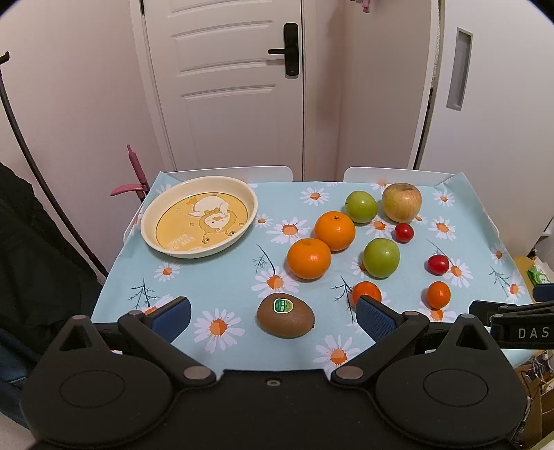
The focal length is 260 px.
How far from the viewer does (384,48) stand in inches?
21.35

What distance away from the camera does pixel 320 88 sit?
111.3 cm

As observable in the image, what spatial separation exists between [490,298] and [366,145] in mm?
718

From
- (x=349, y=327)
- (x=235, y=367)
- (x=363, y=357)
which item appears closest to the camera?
(x=363, y=357)

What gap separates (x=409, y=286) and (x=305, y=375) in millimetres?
327

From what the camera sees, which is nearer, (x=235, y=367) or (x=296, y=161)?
(x=235, y=367)

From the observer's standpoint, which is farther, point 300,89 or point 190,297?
point 300,89

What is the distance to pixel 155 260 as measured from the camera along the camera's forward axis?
1.261 feet

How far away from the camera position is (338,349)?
27.5cm

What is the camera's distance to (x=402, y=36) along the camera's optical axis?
424 mm

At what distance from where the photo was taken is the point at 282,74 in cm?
107.2

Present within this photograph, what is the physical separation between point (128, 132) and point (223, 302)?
110.4cm

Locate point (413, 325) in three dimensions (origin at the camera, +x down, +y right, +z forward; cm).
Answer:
(3.2, 5.2, 8.3)

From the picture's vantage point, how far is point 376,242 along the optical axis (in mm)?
333

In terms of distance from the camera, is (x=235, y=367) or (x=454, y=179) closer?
(x=235, y=367)

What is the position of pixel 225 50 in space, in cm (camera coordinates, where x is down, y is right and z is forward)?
(-90.9, -23.3, 98.1)

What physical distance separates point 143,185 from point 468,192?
0.792 m

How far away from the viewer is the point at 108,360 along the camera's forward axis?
5.7 cm

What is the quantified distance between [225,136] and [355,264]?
1.194 metres

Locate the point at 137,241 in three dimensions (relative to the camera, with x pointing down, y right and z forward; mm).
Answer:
(3, -230, 392)

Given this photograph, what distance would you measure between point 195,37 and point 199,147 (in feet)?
2.091

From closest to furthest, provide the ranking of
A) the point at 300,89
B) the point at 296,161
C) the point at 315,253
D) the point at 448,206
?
the point at 315,253 < the point at 448,206 < the point at 300,89 < the point at 296,161

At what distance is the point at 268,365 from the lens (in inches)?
10.51
